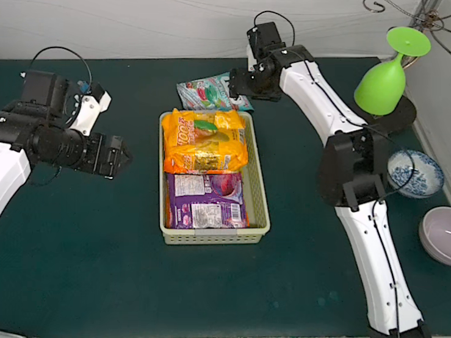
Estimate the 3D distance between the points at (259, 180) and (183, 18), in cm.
47.4
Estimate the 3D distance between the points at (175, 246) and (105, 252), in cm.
14.1
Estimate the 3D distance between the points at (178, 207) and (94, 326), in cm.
27.0
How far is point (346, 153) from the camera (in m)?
0.674
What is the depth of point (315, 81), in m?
0.779
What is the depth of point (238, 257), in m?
0.893
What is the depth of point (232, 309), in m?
0.835
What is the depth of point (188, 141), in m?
0.950
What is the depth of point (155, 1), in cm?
112.7
